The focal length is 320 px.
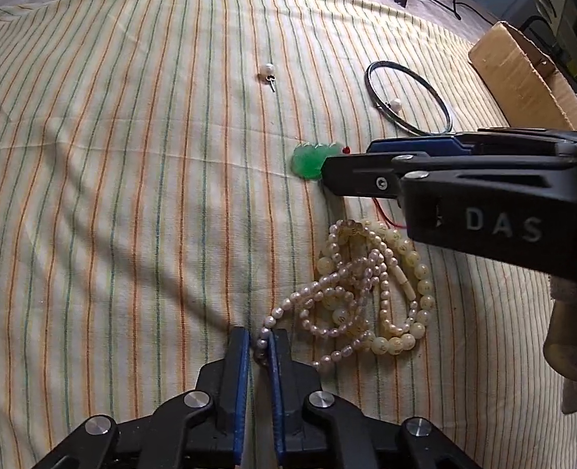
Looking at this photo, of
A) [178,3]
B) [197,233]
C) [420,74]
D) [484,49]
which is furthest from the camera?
[484,49]

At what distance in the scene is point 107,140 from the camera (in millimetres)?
125

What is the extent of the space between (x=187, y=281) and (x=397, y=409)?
109 millimetres

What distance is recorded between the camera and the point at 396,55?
21.7 centimetres

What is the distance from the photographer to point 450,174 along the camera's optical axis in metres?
0.078

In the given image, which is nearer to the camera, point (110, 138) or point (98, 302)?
point (98, 302)

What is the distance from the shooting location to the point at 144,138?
0.429 feet

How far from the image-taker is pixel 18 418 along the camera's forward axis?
74 mm

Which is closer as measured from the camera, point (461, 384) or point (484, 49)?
point (461, 384)

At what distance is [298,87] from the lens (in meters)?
0.169

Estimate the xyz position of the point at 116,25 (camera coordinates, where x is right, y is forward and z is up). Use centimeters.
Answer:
(-10.6, 15.2, 14.1)

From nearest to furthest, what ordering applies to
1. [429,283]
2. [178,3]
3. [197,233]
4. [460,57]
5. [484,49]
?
1. [197,233]
2. [429,283]
3. [178,3]
4. [484,49]
5. [460,57]

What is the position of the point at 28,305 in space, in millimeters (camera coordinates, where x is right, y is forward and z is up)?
(-102, 92, -27)

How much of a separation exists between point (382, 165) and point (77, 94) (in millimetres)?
153

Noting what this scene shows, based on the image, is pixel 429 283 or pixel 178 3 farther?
pixel 178 3

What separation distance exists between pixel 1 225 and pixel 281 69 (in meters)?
0.171

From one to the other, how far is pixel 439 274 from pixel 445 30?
30.3 cm

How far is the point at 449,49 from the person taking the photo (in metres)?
0.261

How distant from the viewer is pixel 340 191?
144 millimetres

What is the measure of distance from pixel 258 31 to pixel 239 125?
0.090 meters

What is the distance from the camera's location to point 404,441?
0.187ft

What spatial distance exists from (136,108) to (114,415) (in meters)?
0.139

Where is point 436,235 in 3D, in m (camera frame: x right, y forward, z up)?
(0.038, 0.075, 0.000)
